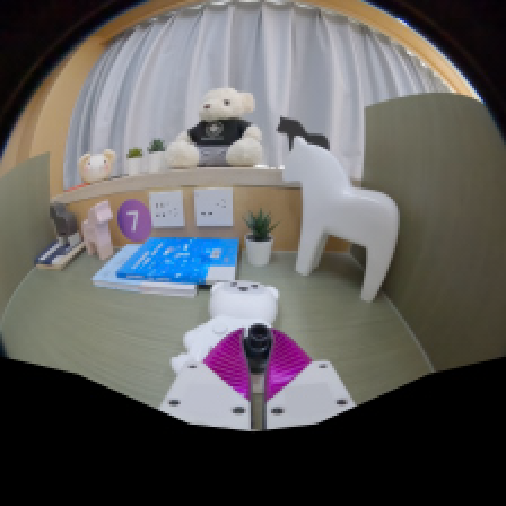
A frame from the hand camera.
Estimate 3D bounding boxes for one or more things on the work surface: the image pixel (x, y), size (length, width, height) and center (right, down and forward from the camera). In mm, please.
1. white bear figurine: [240, 299]; [84, 41, 64]; [-11, 76, 242] mm

